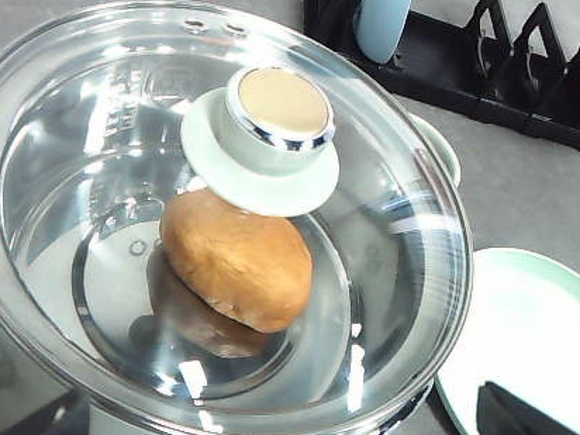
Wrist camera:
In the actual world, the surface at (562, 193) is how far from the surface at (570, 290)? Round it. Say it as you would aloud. Fourteen centimetres.
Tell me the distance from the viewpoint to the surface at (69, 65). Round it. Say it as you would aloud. Thirty-two centimetres.
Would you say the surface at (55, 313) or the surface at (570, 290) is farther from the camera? The surface at (570, 290).
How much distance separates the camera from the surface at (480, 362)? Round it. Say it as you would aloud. Forty-seven centimetres.
